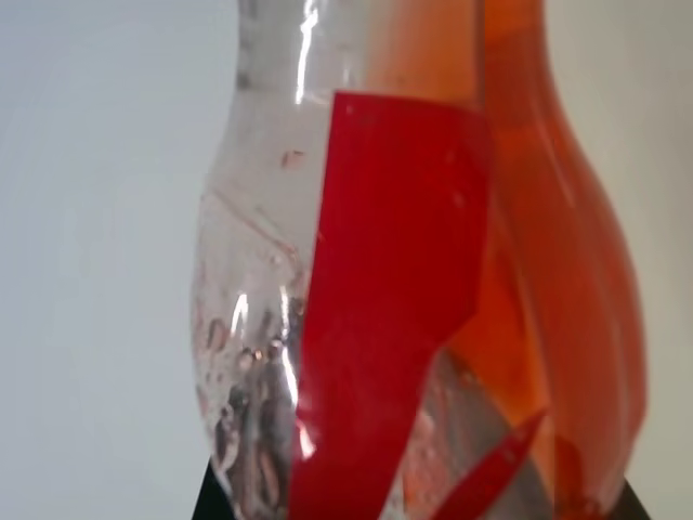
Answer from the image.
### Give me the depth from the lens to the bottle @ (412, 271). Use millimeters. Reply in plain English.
The depth is 201 mm.

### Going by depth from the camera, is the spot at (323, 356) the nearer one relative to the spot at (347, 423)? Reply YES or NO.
NO

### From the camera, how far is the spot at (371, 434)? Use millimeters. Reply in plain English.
The camera is 76 mm from the spot at (371, 434).

